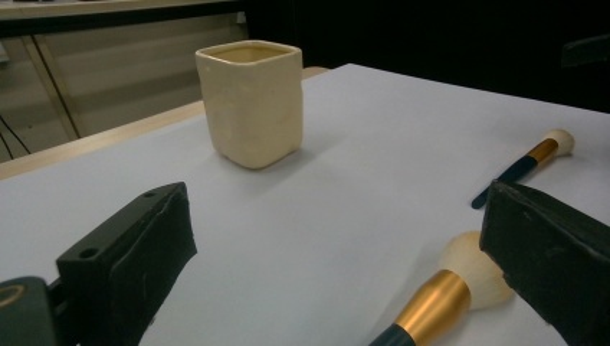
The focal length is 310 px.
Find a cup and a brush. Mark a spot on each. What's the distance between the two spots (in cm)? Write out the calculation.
Cup: pixel (251, 69), depth ≈ 26.0 cm
Brush: pixel (466, 286), depth ≈ 17.5 cm
Difference across the image ≈ 20.2 cm
Depth difference = 26.0 − 17.5 = 8.5 cm
Straight-line distance = √(difference across the image² + depth difference²) = √(20.2² + 8.5²) = 21.9 cm
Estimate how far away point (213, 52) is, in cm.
31.0
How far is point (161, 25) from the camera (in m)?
1.391
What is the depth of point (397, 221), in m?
0.259
